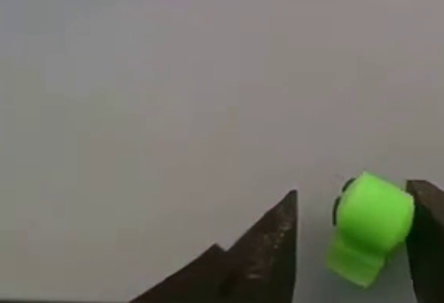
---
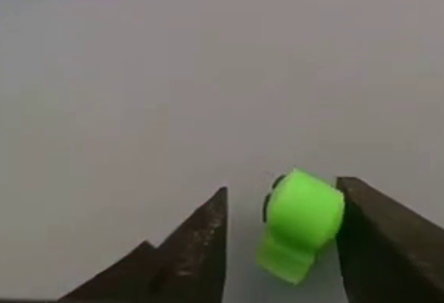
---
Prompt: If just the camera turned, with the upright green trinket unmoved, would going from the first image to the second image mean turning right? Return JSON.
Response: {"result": "yes"}

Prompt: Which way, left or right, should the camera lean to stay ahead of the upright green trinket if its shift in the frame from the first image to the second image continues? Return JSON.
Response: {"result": "left"}

